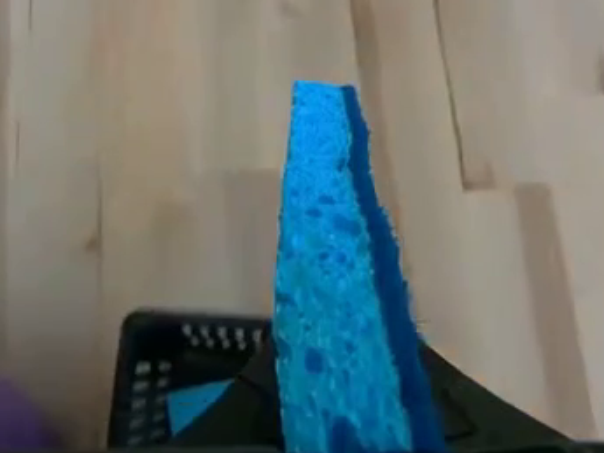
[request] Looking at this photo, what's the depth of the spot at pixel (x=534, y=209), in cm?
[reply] 28.0
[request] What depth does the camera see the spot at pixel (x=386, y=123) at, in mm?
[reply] 288
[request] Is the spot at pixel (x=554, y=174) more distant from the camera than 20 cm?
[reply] yep
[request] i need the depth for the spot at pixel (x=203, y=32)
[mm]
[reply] 297
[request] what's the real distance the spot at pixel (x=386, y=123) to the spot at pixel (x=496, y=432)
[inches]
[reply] 9.5
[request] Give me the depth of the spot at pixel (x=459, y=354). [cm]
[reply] 26.4
